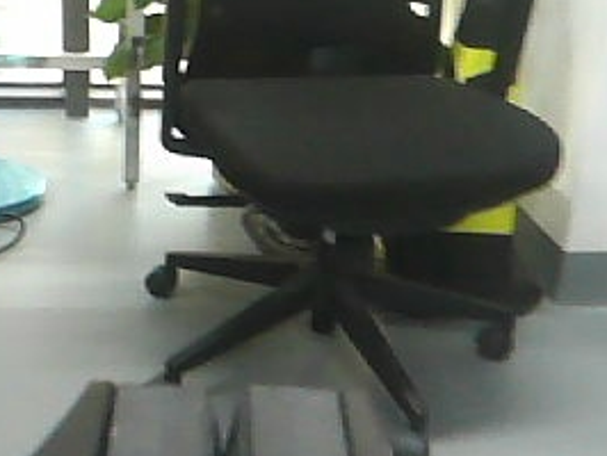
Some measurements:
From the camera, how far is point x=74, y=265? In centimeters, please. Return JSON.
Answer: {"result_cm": 213.3}
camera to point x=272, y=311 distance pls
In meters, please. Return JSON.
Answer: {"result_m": 1.765}
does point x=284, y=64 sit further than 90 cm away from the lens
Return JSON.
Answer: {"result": true}
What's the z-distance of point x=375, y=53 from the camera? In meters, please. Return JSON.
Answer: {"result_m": 1.967}
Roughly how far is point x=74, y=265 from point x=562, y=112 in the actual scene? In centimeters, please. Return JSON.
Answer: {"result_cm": 94.1}
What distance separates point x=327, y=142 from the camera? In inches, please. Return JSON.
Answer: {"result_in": 60.3}
